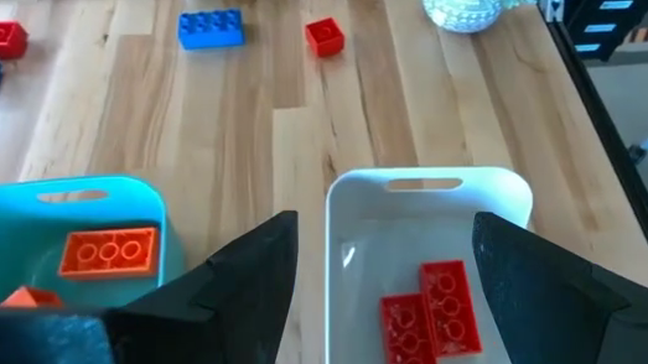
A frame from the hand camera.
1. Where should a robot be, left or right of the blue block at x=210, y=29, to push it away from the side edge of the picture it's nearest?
Left
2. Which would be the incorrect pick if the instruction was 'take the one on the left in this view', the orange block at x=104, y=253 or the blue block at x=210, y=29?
The blue block
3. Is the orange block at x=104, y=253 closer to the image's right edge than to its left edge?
No
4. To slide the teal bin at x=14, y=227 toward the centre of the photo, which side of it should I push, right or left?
Left
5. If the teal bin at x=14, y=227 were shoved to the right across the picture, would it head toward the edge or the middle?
The middle
